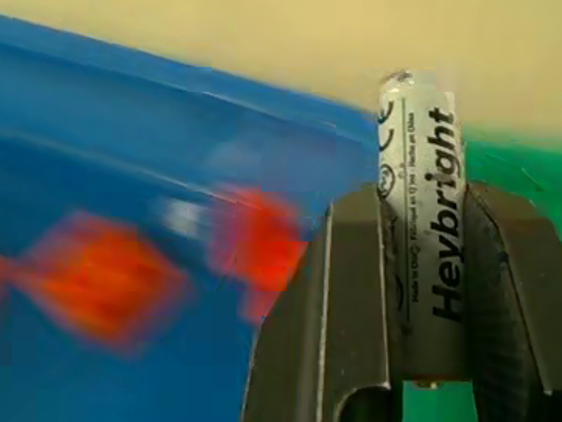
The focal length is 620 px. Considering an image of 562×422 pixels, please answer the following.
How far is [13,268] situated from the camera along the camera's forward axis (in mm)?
210

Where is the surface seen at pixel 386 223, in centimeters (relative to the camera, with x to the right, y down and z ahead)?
(1.4, 0.2, 8.1)

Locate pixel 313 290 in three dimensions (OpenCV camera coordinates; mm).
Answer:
(4, 9, 67)

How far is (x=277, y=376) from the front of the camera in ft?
0.198

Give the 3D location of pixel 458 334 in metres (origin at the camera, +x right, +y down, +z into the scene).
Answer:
(0.022, 0.015, 0.077)

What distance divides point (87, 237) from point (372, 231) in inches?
6.10

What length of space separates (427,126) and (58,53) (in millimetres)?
177

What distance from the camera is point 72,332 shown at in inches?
7.88

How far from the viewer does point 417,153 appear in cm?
8.7

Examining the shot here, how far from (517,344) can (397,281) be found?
2.1 centimetres

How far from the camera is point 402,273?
0.259ft

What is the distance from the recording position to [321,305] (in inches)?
2.55

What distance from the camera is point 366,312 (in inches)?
2.47

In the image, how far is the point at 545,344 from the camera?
58mm

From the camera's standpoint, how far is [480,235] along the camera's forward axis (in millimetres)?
74

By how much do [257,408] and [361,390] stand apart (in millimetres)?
10
